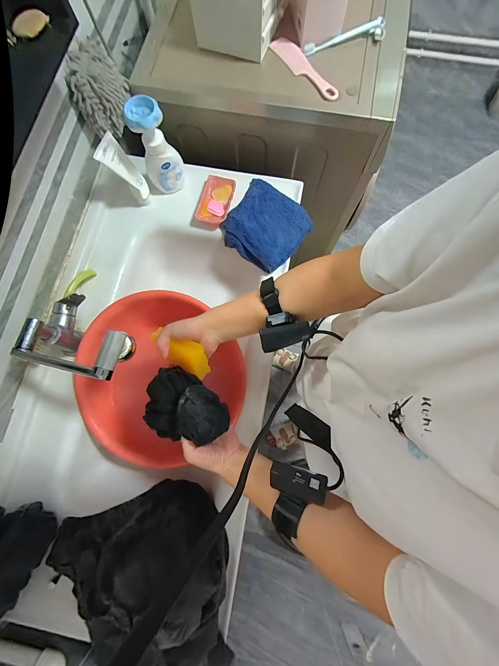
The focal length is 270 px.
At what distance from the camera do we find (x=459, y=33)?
126.2cm

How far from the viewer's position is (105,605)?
0.448 metres

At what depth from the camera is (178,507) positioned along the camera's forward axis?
0.531m

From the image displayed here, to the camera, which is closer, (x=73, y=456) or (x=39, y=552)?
(x=39, y=552)

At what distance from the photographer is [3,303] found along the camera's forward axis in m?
0.482

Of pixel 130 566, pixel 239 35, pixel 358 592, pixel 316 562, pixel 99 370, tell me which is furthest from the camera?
pixel 239 35

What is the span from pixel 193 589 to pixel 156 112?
83.3cm

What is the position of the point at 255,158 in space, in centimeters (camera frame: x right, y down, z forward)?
(1.7, -48.0, 72.9)

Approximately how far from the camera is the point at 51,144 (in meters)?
0.525

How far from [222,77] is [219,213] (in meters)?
0.276

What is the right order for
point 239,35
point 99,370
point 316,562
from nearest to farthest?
point 316,562 → point 99,370 → point 239,35

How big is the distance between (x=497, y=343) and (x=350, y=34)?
783 mm

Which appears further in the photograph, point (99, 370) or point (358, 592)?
point (99, 370)

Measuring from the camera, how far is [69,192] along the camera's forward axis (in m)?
0.581

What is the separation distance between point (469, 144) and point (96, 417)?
2250 mm

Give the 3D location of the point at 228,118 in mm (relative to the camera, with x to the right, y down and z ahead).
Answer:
(-49, -504, 624)

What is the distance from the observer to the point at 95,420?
1.856ft

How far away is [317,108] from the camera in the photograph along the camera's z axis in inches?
22.57

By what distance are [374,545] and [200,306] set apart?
0.450 m

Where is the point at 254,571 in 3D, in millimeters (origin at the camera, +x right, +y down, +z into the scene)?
(20, 906, 1009)

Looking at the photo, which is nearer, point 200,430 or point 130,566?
point 200,430

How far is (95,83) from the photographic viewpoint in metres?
0.519

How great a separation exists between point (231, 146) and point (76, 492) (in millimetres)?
898
